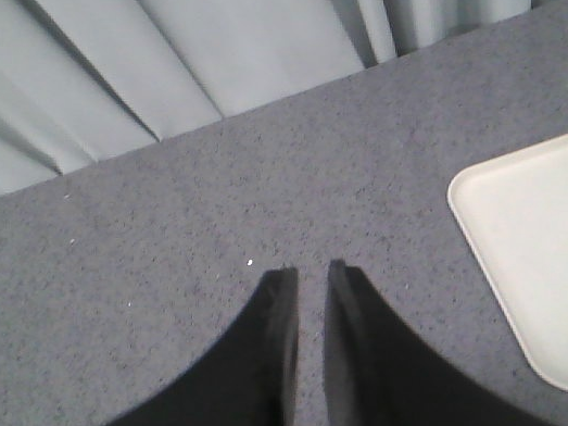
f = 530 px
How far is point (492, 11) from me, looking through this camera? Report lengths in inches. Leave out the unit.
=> 24.7
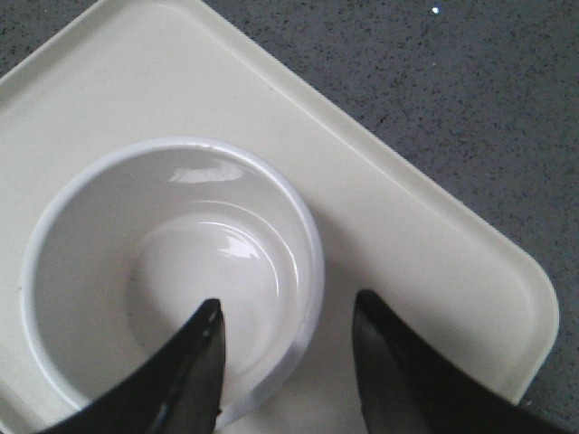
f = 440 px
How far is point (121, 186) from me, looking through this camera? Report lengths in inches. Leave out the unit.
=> 6.7
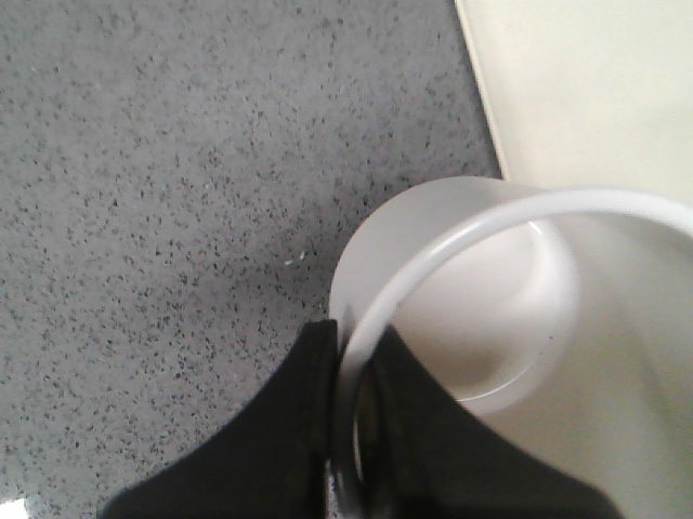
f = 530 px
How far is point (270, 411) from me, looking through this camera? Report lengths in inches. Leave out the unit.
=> 3.2
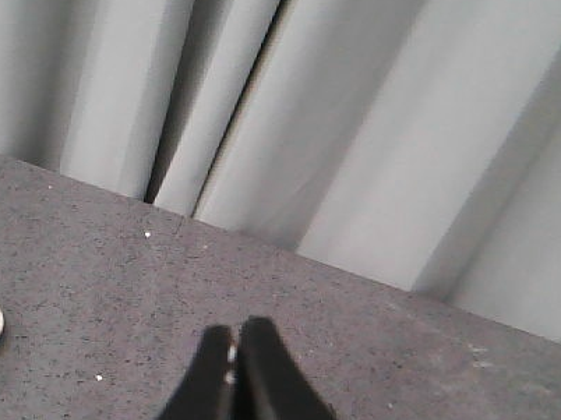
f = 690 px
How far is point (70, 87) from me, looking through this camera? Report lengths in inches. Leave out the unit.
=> 26.2
